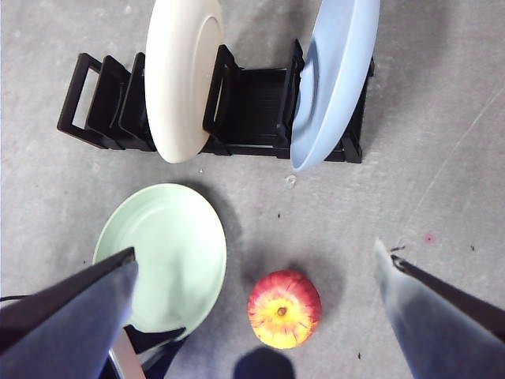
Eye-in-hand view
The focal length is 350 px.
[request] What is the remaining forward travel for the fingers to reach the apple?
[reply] About 0.149 m, forward only.
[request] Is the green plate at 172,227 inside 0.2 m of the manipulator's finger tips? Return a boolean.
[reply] False
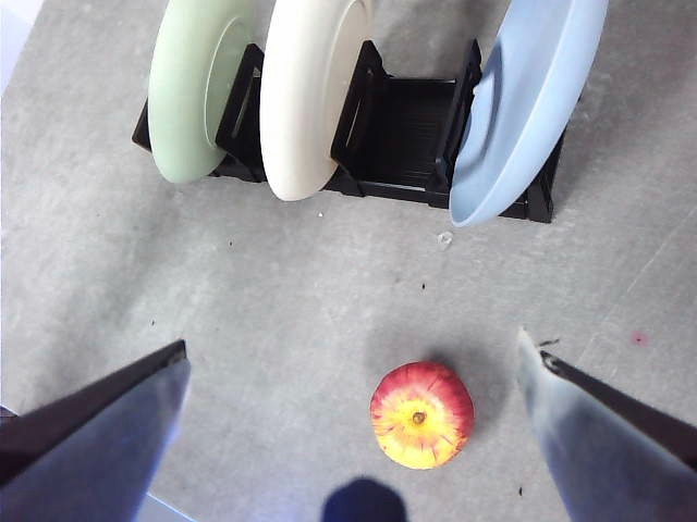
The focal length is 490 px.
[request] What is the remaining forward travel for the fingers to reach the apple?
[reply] About 0.152 m, forward only.
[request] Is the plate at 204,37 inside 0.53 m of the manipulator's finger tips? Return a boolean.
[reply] True
